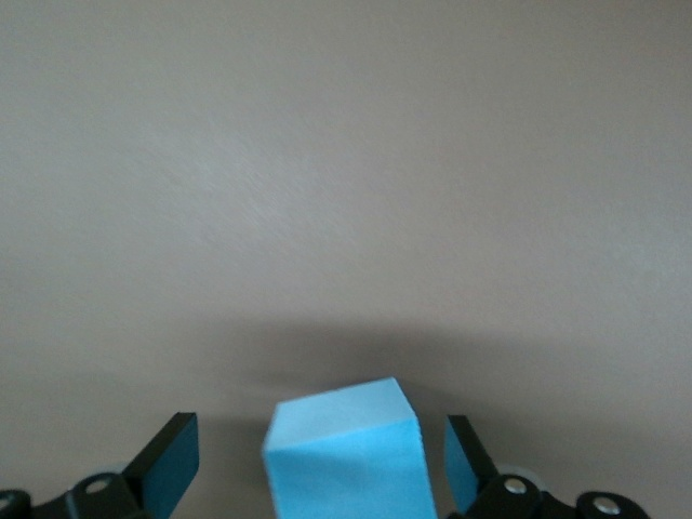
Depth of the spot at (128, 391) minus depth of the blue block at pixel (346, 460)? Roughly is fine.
Approx. 2 inches.
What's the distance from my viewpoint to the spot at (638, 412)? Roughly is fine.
Approx. 8 inches.
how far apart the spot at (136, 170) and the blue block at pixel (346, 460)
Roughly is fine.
Approx. 6 inches.
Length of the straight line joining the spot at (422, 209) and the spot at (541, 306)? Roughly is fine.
Approx. 3 inches.
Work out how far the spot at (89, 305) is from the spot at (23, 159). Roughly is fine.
Approx. 3 inches.
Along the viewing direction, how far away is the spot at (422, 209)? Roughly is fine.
Approx. 8 inches.
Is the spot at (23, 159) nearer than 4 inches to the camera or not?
No.
